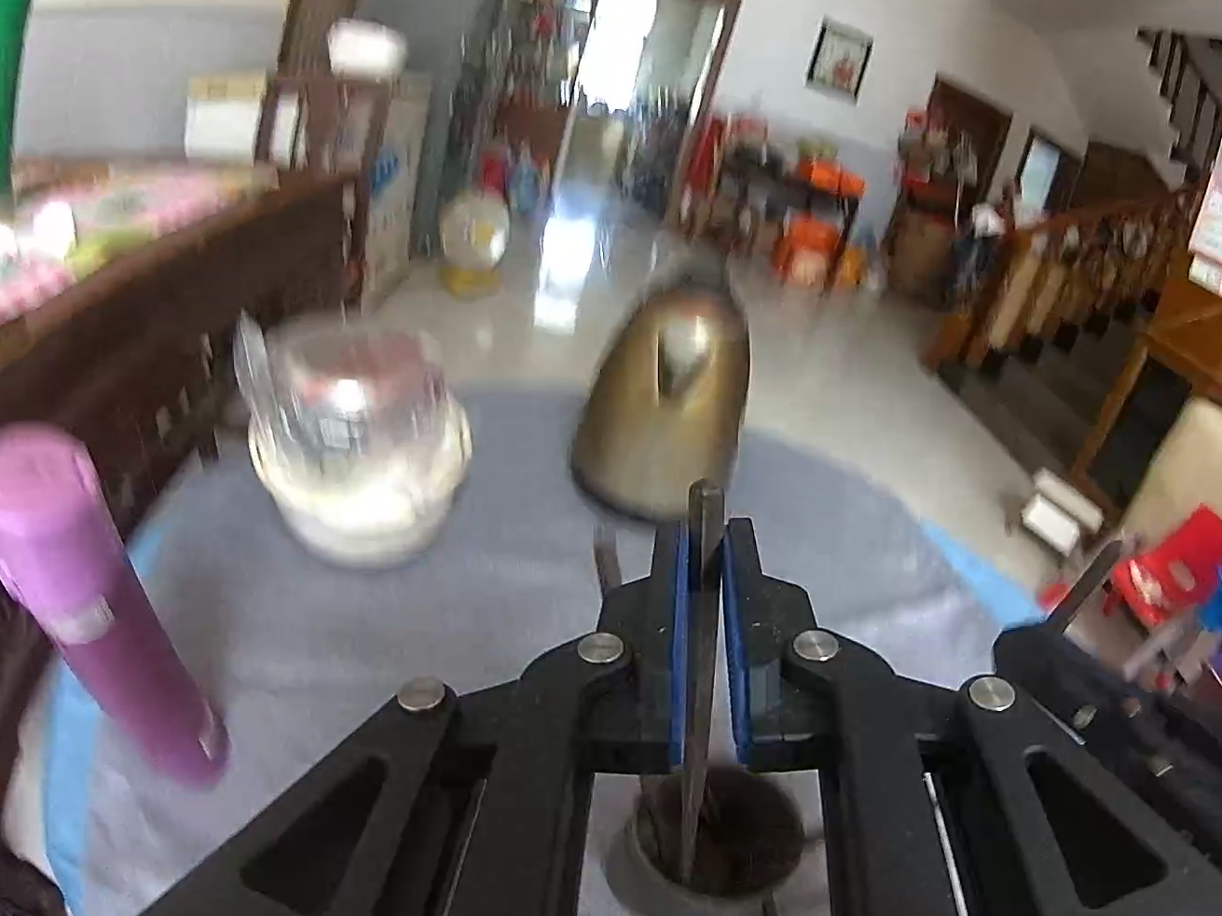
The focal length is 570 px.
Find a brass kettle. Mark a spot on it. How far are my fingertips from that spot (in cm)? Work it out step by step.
Where the fingertips would meet: pixel (693, 537), depth: about 13.1 cm
Brass kettle: pixel (662, 416), depth: about 47.8 cm
Ahead = object depth - fingertip depth = 47.8 - 13.1 = 34.7 cm
Right of the fingertips: about -2.6 cm
Down from the fingertips: about -1.2 cm
Straight-line distance = sqrt(ahead^2 + right^2 + down^2) = sqrt(34.7^2 + (-2.6)^2 + (-1.2)^2) = 34.8 cm
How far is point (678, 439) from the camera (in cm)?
48.6
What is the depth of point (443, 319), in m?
2.076
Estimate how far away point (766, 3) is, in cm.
365.7
